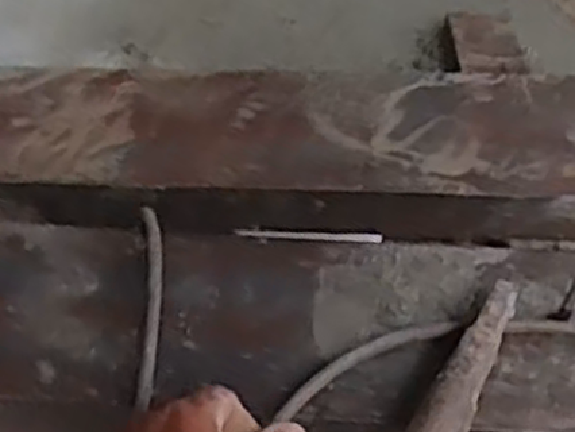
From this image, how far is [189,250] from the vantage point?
0.587 meters

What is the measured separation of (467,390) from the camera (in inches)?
20.19

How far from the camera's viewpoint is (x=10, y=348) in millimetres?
546

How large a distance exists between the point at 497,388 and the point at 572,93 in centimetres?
29.1

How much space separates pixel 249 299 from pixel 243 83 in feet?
0.750

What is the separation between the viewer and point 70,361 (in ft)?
1.786

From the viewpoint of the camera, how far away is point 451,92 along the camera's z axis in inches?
29.41

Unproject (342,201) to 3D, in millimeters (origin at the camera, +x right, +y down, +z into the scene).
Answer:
(38, -10, 691)

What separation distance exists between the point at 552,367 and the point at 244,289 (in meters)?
0.178

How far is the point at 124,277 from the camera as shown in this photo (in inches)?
22.73

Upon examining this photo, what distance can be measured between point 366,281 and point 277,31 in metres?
0.394

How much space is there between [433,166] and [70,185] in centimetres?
26.0

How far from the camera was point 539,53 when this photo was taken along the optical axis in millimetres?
894

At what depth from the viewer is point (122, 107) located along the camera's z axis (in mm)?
718

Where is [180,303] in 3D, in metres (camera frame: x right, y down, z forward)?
(-0.064, 0.052, 0.564)

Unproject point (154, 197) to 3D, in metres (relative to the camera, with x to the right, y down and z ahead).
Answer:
(-0.097, -0.013, 0.687)

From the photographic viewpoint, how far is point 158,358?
54.0 centimetres
